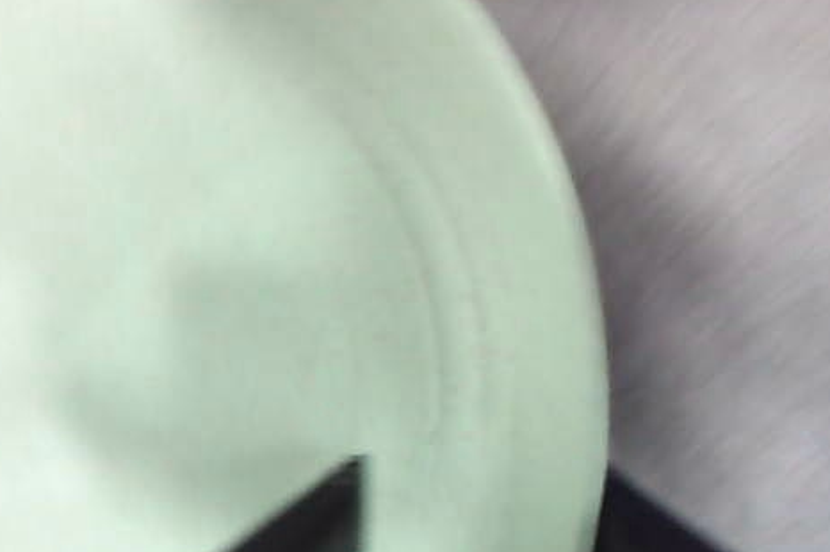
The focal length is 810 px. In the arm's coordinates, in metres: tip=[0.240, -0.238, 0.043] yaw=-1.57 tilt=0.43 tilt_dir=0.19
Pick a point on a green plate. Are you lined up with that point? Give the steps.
Green plate: at (237, 232)
Where the gripper would land: (473, 477)
Gap right in the image: about -0.049 m
Gap up in the image: about 0.047 m
Image right, in the arm's axes = (cos(yaw), sin(yaw)) = (cos(-1.57), sin(-1.57)) = (0.001, -1.000)
Image up, in the arm's axes = (-sin(yaw), cos(yaw)) = (1.000, 0.001)
Move = gap right * image right + gap up * image up = -0.049 * (0.001, -1.000) + 0.047 * (1.000, 0.001) = (0.047, 0.049) m
Target = tip + move = (0.240, -0.238) + (0.047, 0.049) = (0.287, -0.189) m
Length of the move = sqrt(0.047^2 + 0.049^2) = 0.068 m
Lined up (within 0.02 m)? 0.068 >= 0.02, so no
